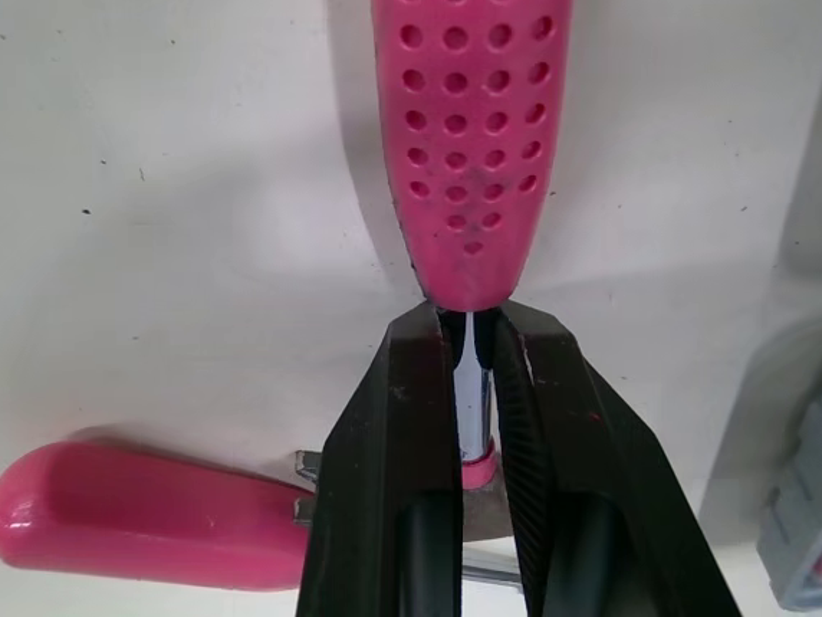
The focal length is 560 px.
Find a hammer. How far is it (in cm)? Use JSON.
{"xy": [473, 99], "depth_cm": 6.5}
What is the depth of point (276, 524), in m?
0.123
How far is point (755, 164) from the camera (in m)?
0.085
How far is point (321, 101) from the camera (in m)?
0.078
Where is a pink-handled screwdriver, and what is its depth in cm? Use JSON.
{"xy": [131, 517], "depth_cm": 10.7}
